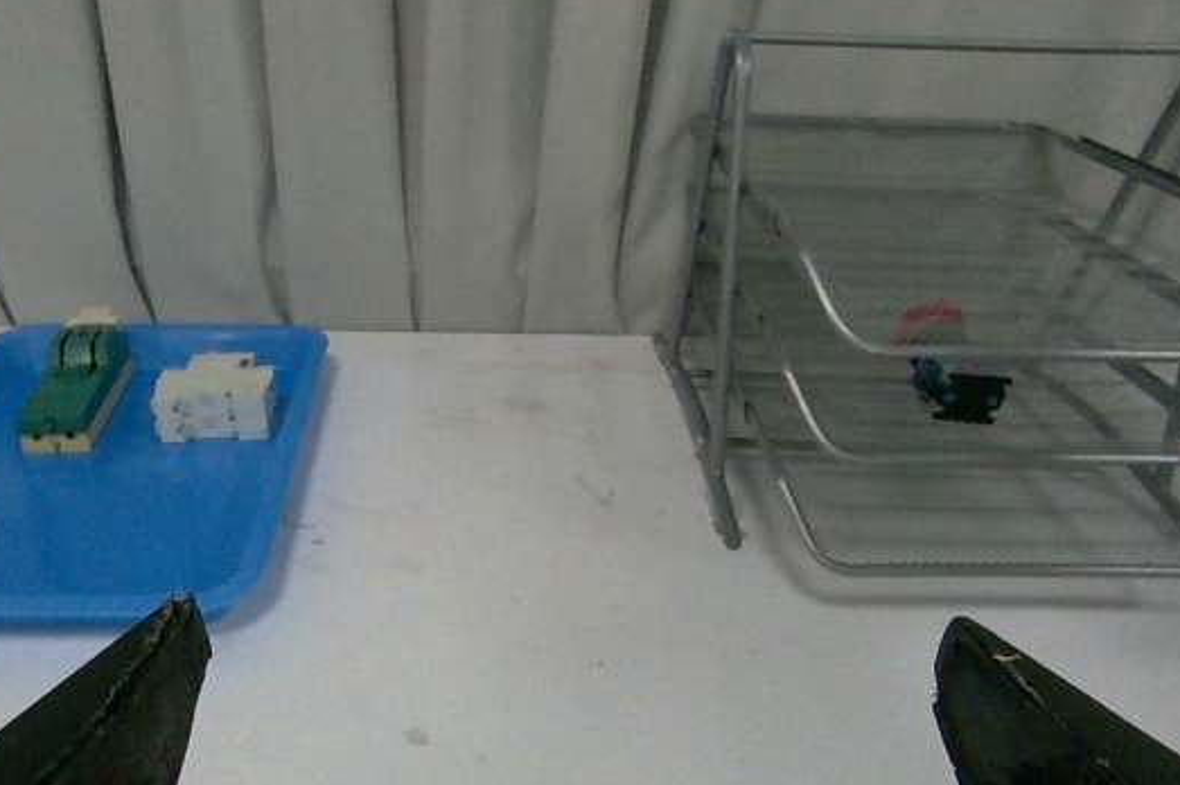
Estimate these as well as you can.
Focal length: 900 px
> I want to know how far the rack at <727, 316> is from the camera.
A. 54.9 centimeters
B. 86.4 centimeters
A
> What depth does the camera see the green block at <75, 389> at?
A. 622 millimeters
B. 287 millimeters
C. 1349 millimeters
A
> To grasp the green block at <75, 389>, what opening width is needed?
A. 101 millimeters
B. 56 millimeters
B
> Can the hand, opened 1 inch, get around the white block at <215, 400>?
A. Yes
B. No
B
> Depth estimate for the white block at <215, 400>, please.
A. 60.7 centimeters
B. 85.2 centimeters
A
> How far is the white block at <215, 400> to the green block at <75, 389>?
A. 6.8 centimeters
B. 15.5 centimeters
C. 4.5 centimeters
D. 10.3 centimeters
D
